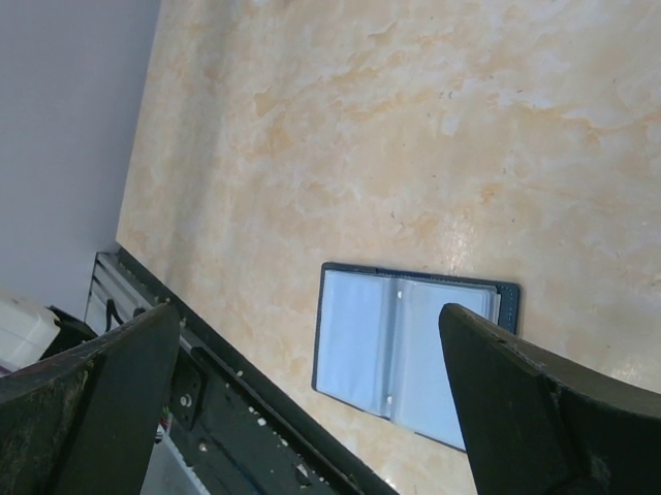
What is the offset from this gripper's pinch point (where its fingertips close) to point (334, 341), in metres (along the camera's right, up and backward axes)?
(0.010, -0.050, -0.191)

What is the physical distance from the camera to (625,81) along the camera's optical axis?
226 mm

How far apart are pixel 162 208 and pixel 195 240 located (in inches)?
4.13

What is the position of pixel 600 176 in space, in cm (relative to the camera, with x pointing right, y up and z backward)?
(13.8, 3.6, -23.0)

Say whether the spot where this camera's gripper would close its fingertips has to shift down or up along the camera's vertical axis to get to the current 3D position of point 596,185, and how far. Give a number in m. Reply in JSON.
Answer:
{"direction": "up", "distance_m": 0.054}

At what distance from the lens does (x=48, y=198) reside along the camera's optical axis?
0.68m

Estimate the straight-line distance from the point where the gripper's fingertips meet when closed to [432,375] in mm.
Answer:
161

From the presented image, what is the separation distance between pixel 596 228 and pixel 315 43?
0.28 metres

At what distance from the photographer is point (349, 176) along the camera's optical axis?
1.163ft

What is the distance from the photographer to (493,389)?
0.10 metres

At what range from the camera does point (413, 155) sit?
12.34 inches

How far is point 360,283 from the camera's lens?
327mm

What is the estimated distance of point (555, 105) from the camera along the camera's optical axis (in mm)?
249

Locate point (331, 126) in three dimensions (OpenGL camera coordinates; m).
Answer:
(0.000, 0.101, -0.374)

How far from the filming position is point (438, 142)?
0.30 m

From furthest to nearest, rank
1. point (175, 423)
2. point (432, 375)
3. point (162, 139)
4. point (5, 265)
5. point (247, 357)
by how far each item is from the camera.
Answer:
point (5, 265) → point (162, 139) → point (175, 423) → point (247, 357) → point (432, 375)

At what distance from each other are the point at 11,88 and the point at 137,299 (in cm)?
34.5

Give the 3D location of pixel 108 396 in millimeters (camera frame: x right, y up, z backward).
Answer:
(-49, -33, -96)

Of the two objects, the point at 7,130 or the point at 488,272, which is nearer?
the point at 488,272

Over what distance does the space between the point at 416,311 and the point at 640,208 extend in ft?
0.44

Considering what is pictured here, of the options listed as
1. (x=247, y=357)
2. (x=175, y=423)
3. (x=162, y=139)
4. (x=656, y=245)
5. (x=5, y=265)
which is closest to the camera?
(x=656, y=245)

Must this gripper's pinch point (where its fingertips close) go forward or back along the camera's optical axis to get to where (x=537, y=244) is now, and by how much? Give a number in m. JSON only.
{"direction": "forward", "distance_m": 0.101}

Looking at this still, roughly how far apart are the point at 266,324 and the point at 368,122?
0.663ft

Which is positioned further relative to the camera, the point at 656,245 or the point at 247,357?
the point at 247,357

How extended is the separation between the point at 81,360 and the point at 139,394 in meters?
0.03

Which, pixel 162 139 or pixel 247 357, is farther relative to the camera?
pixel 162 139

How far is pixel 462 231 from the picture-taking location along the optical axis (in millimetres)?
283
